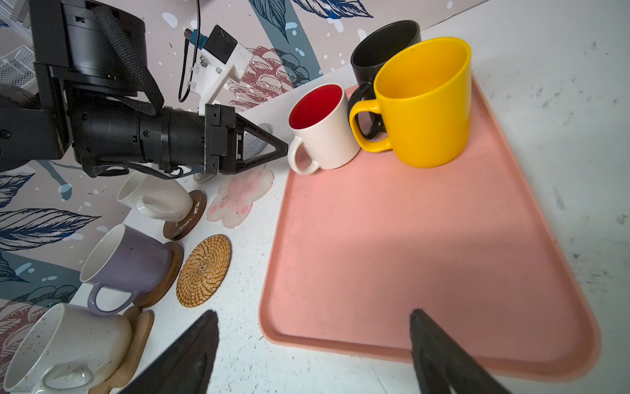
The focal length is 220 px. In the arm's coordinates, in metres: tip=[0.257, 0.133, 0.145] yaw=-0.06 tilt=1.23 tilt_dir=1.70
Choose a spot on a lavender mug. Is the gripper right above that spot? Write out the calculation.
Lavender mug: pixel (136, 263)
Where the gripper would land: (386, 355)
Error right in the picture ≈ -0.340 m
Error up in the picture ≈ 0.126 m
Picture right, in the arm's axes = (cos(yaw), sin(yaw)) = (cos(-0.06), sin(-0.06)) = (0.998, -0.060)
Picture up, in the arm's axes = (-sin(yaw), cos(yaw)) = (0.060, 0.998)
Move = error right × picture right + error up × picture up = -0.340 × (0.998, -0.060) + 0.126 × (0.060, 0.998) = (-0.332, 0.146) m
Target = tip + move = (0.257, 0.133) + (-0.332, 0.146) = (-0.075, 0.279) m
Distance to move = √((-0.332)² + 0.146²) = 0.363 m
Lined up (within 0.02 m)? 0.363 ≥ 0.02, so no
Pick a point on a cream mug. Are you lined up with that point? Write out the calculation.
Cream mug: pixel (157, 199)
Where the gripper would land: (386, 355)
Error right in the picture ≈ -0.333 m
Error up in the picture ≈ 0.226 m
Picture right, in the arm's axes = (cos(yaw), sin(yaw)) = (cos(-0.06), sin(-0.06)) = (0.998, -0.060)
Picture up, in the arm's axes = (-sin(yaw), cos(yaw)) = (0.060, 0.998)
Move = error right × picture right + error up × picture up = -0.333 × (0.998, -0.060) + 0.226 × (0.060, 0.998) = (-0.319, 0.246) m
Target = tip + move = (0.257, 0.133) + (-0.319, 0.246) = (-0.062, 0.379) m
Distance to move = √((-0.319)² + 0.246²) = 0.403 m
Lined up (within 0.02 m)? 0.403 ≥ 0.02, so no
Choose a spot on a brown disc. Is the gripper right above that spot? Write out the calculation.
Brown disc: pixel (190, 215)
Where the gripper would land: (386, 355)
Error right in the picture ≈ -0.337 m
Error up in the picture ≈ 0.238 m
Picture right, in the arm's axes = (cos(yaw), sin(yaw)) = (cos(-0.06), sin(-0.06)) = (0.998, -0.060)
Picture up, in the arm's axes = (-sin(yaw), cos(yaw)) = (0.060, 0.998)
Move = error right × picture right + error up × picture up = -0.337 × (0.998, -0.060) + 0.238 × (0.060, 0.998) = (-0.322, 0.258) m
Target = tip + move = (0.257, 0.133) + (-0.322, 0.258) = (-0.065, 0.391) m
Distance to move = √((-0.322)² + 0.258²) = 0.413 m
Lined up (within 0.02 m)? 0.413 ≥ 0.02, so no
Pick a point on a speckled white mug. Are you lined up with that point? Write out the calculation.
Speckled white mug: pixel (74, 337)
Where the gripper would land: (386, 355)
Error right in the picture ≈ -0.368 m
Error up in the picture ≈ 0.033 m
Picture right, in the arm's axes = (cos(yaw), sin(yaw)) = (cos(-0.06), sin(-0.06)) = (0.998, -0.060)
Picture up, in the arm's axes = (-sin(yaw), cos(yaw)) = (0.060, 0.998)
Move = error right × picture right + error up × picture up = -0.368 × (0.998, -0.060) + 0.033 × (0.060, 0.998) = (-0.365, 0.055) m
Target = tip + move = (0.257, 0.133) + (-0.365, 0.055) = (-0.108, 0.188) m
Distance to move = √((-0.365)² + 0.055²) = 0.369 m
Lined up (within 0.02 m)? 0.369 ≥ 0.02, so no
